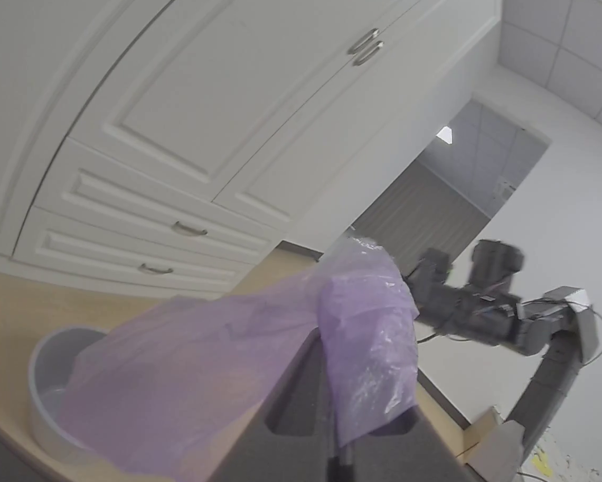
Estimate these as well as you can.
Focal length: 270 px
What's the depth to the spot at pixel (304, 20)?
47.3 cm
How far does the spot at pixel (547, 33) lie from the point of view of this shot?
121.8 cm
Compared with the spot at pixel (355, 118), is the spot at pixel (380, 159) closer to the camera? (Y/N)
N
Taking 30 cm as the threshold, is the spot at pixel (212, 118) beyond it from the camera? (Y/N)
Y
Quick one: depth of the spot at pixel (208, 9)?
37.2 cm
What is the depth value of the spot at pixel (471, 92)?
215.1 cm
